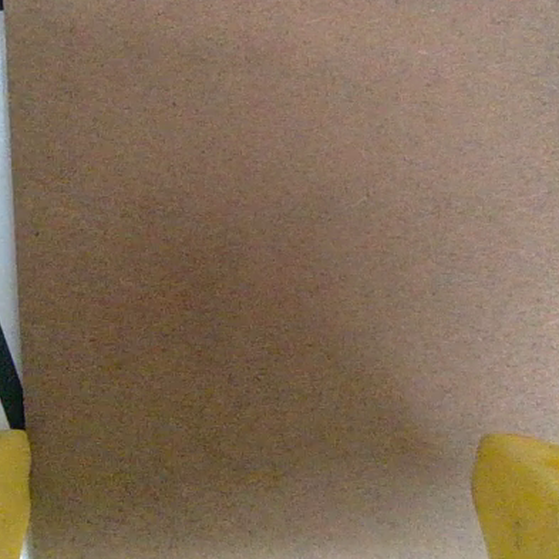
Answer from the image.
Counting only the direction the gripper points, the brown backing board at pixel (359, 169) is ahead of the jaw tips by 1.4 inches.
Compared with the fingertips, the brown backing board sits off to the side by 0.8 inches to the right.
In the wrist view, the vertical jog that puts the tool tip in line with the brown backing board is 1.5 inches up.
